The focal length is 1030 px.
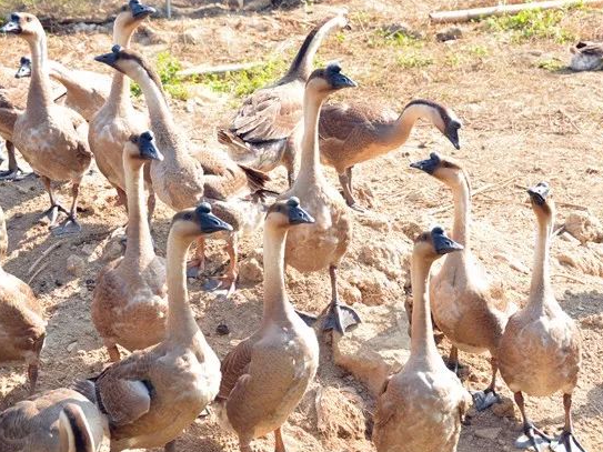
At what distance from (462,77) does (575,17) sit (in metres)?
3.26

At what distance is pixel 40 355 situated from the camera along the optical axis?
742 centimetres

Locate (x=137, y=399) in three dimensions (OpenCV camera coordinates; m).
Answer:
(-0.94, 0.99, 5.93)

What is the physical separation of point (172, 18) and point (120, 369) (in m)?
10.7

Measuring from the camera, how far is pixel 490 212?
33.1 ft

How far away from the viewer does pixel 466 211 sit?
7546mm

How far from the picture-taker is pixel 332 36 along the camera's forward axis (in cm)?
1504

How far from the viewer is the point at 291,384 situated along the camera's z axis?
20.4 feet

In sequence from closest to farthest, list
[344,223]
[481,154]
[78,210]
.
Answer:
[344,223], [78,210], [481,154]

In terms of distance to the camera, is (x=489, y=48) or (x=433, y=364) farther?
(x=489, y=48)

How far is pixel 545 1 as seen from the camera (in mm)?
16363

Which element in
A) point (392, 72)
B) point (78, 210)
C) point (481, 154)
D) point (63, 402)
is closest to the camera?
point (63, 402)

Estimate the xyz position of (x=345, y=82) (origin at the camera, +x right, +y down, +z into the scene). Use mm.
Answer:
(330, -1063, 7659)

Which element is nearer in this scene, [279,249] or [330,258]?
[279,249]

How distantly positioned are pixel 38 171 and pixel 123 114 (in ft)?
3.11

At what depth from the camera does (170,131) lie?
337 inches

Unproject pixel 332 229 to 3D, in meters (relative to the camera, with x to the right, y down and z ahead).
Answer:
(0.23, 0.02, 7.64)

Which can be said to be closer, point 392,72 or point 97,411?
point 97,411

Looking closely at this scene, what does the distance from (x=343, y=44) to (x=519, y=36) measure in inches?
103

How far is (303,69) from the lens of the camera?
10.5 metres

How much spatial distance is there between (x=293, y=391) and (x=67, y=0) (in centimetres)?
1098

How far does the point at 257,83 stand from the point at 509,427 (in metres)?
6.87

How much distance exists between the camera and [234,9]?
53.9 ft
